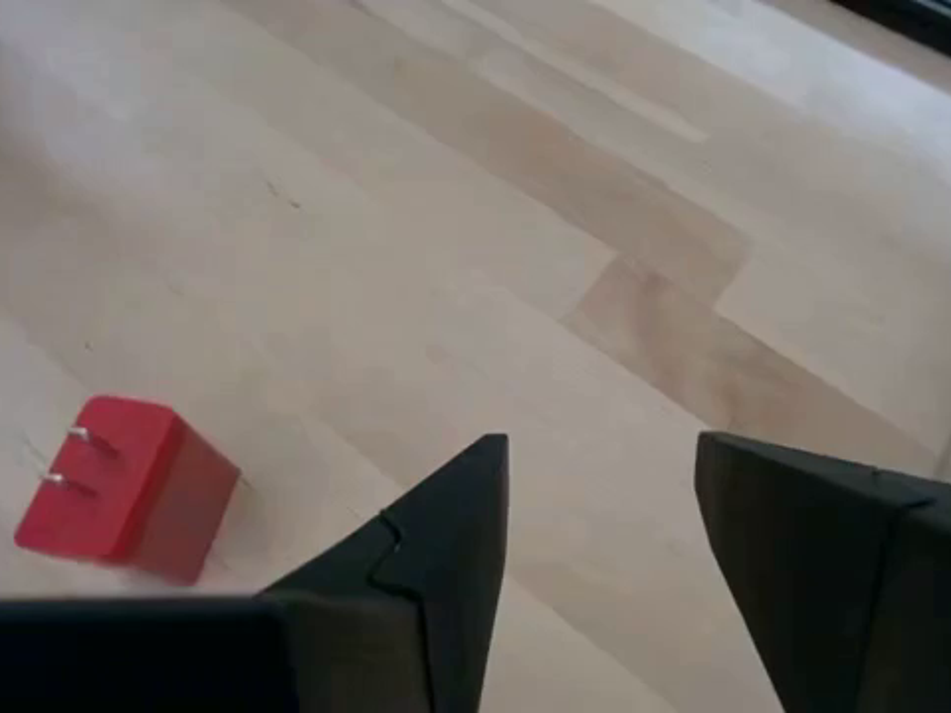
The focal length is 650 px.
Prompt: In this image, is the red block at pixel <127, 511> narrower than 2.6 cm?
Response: no

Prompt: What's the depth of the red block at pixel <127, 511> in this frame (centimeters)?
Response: 17.9

